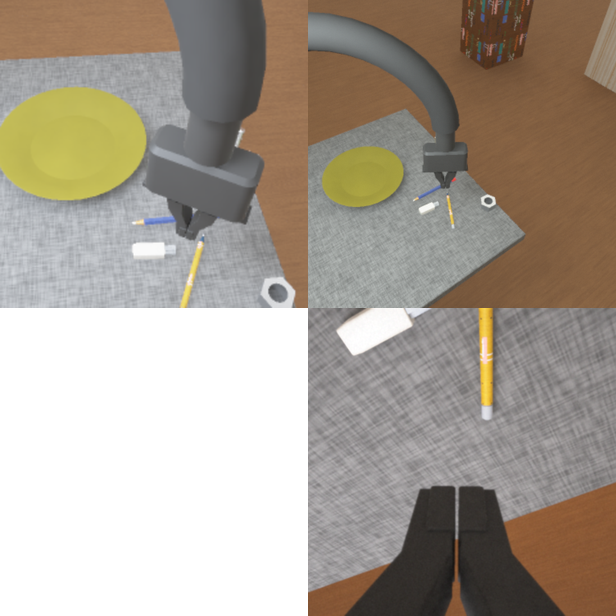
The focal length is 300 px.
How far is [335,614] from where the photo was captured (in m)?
1.921

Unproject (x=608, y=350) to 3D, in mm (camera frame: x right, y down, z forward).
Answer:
(91, -69, 191)

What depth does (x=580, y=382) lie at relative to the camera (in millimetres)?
204

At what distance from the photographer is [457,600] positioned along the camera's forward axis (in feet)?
5.923

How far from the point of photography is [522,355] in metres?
0.192

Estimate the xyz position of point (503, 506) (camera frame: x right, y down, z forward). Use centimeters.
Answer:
(3.9, 4.1, 28.2)

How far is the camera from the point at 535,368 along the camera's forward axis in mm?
197

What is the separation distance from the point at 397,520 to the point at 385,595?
0.799 feet

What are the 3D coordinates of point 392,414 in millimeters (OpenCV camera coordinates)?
(-51, -34, 218)

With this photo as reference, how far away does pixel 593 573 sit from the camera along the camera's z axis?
1612 mm

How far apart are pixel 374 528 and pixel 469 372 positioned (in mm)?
187

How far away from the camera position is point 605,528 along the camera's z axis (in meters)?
1.372

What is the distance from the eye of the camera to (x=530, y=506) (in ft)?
0.925

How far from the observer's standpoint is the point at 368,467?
0.250 m

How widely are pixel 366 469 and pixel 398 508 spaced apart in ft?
0.174

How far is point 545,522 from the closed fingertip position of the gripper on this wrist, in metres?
1.326

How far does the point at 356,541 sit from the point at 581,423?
0.803 feet

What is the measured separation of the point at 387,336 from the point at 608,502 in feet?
4.234

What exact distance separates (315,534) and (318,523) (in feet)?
0.065
